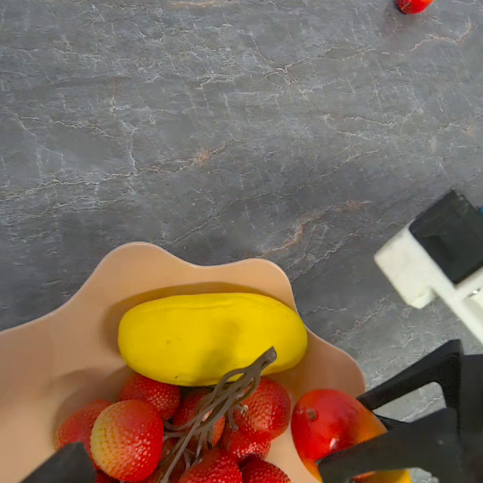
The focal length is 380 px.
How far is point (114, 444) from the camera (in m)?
0.195
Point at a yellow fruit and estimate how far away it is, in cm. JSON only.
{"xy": [188, 337], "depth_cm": 23.1}
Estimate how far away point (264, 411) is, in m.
0.235
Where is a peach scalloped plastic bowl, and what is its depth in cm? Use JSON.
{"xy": [38, 370], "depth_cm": 22.8}
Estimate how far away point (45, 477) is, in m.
0.081
